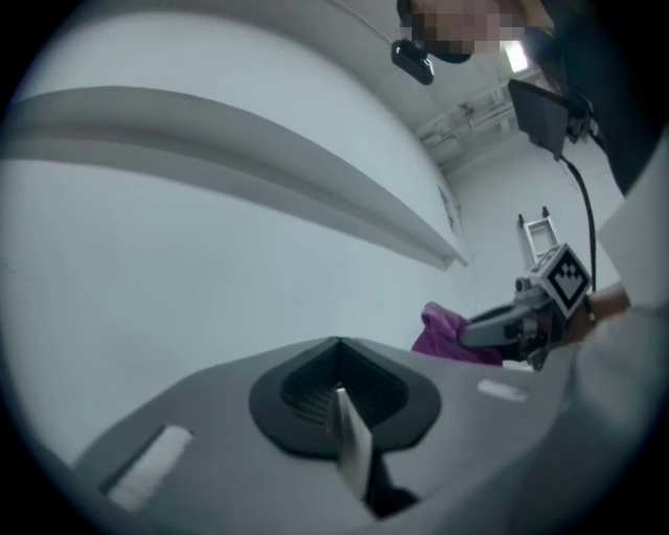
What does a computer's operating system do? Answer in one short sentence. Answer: It manages the computer's hardware and lets other programs run.
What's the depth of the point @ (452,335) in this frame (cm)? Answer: The z-distance from the camera to the point @ (452,335) is 16.8 cm.
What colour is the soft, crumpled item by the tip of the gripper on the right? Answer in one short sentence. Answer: It is purple.
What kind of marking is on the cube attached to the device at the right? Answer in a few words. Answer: A black-and-white checkered marker pattern
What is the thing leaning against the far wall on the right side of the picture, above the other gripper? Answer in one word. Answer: Ladder
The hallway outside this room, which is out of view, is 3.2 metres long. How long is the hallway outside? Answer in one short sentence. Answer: The hallway outside is 3.2 metres long.
